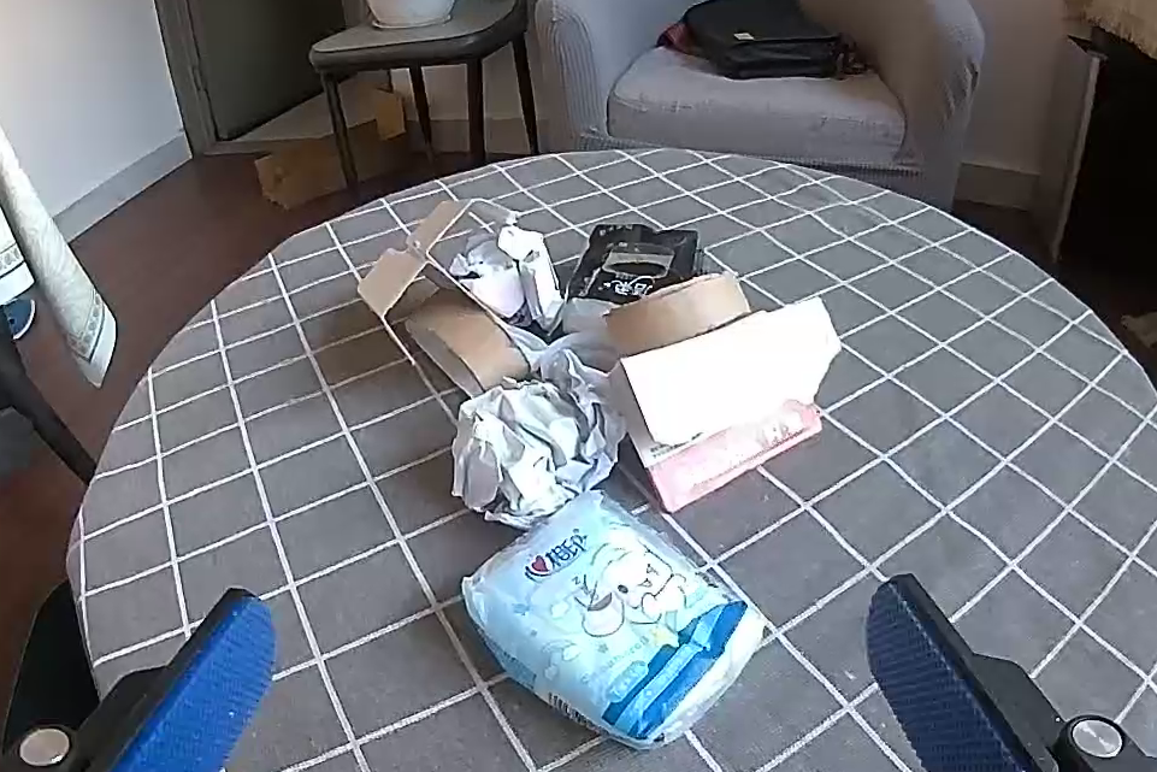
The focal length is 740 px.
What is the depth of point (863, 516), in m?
0.234
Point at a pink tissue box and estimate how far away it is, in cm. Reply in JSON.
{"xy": [721, 394], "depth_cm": 22.8}
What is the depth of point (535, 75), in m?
1.773
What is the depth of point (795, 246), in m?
0.383
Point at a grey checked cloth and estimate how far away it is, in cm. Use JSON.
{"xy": [932, 526], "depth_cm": 22.6}
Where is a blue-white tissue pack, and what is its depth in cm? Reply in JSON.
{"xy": [615, 635], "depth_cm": 18.4}
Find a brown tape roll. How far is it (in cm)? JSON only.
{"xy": [673, 304], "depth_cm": 26.0}
